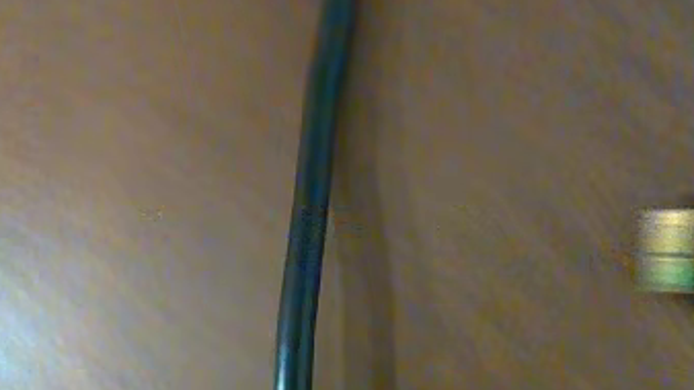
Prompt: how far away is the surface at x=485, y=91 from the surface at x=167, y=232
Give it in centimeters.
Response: About 6.5 cm apart.

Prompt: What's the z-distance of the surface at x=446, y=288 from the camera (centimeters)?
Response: I'd estimate 11.4 cm.

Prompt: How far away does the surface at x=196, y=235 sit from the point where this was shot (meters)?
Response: Roughly 0.123 m.

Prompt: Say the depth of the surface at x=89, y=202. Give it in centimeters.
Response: 12.8 cm from the camera.

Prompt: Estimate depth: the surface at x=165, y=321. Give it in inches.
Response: That's 4.7 in.

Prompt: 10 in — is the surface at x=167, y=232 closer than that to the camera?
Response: Yep.

